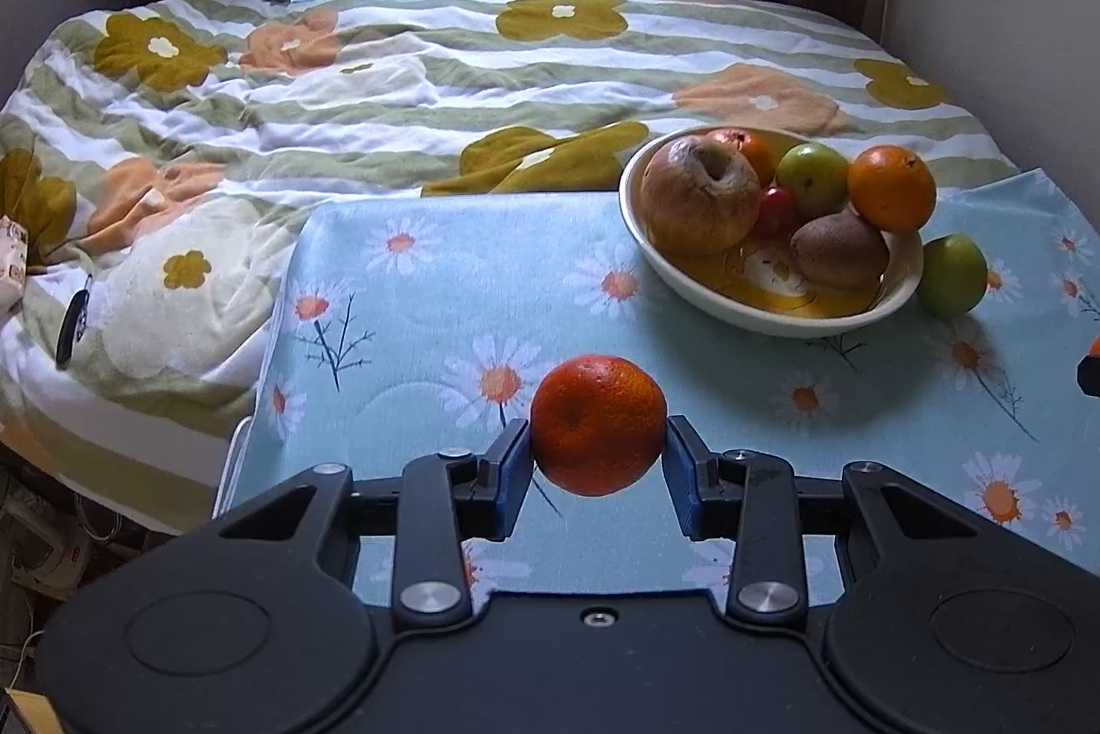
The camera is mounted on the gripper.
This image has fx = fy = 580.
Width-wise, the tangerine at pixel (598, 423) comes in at 0.03 m.
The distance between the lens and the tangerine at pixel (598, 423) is 0.14 m.
